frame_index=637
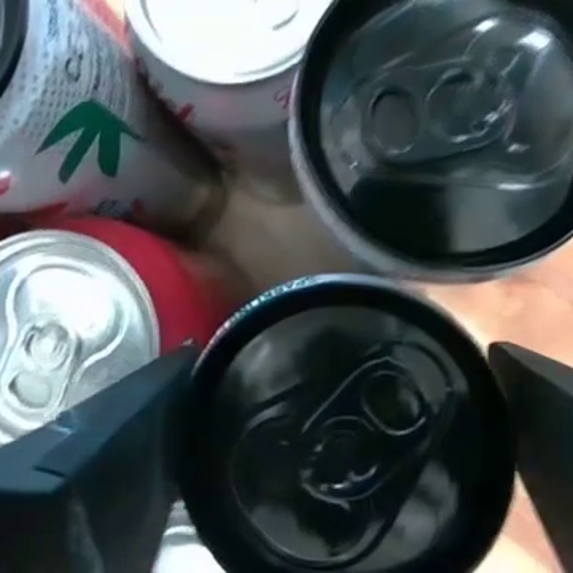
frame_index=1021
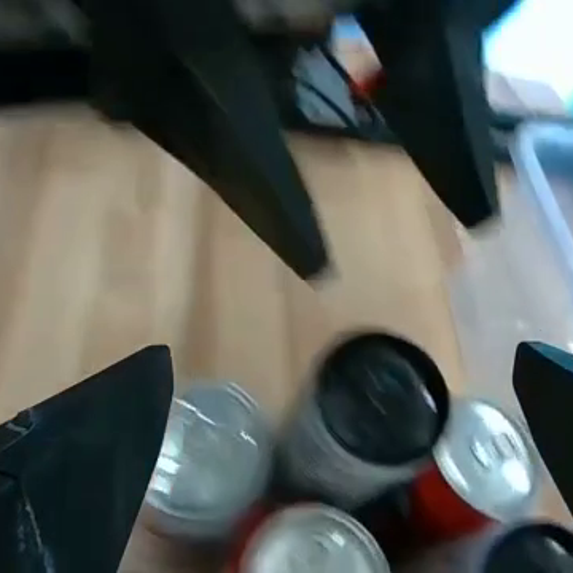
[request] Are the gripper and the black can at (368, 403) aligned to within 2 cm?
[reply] nope
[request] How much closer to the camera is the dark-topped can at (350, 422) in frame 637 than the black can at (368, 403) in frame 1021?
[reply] 10.8 cm
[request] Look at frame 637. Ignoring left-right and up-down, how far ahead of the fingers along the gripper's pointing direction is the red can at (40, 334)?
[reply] 1.8 cm
